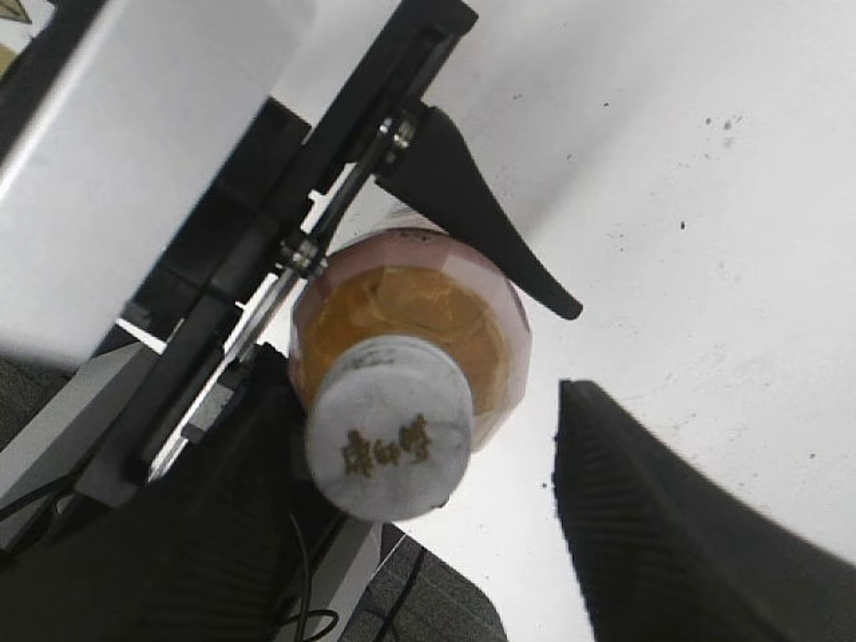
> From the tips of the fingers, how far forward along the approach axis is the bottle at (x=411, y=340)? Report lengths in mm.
15 millimeters
